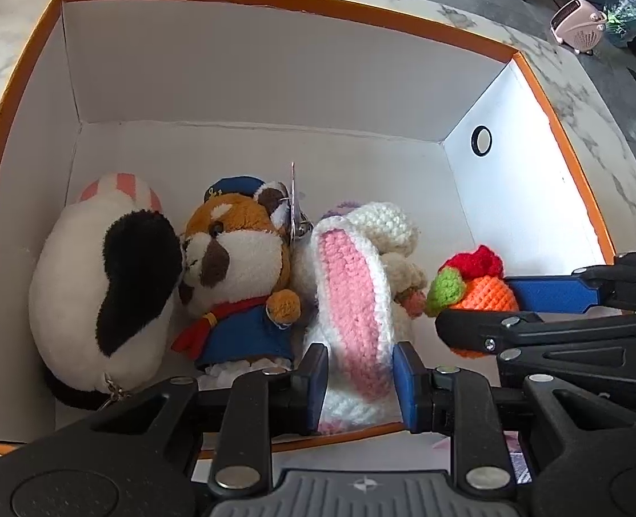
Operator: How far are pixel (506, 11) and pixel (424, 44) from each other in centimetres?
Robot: Approx. 152.9 cm.
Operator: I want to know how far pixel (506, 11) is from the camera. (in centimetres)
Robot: Approx. 133.5 cm.
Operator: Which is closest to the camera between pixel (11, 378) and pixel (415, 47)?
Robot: Pixel (11, 378).
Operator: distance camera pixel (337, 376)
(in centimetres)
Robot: Approx. 14.1 cm.
